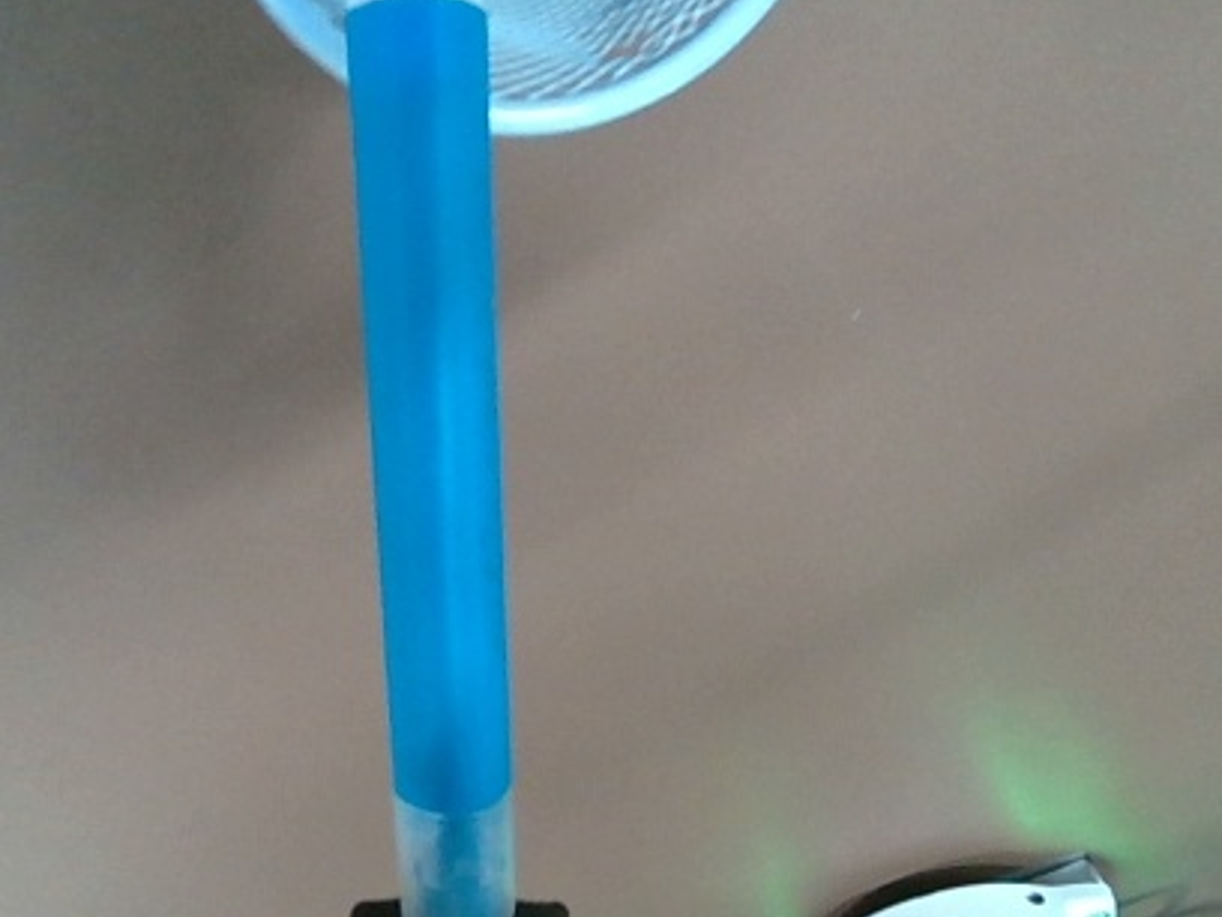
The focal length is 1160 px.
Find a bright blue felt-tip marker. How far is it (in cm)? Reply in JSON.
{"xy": [417, 25], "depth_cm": 11.0}
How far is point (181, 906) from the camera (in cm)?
53.8
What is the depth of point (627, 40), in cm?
19.4
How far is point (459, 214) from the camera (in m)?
0.12
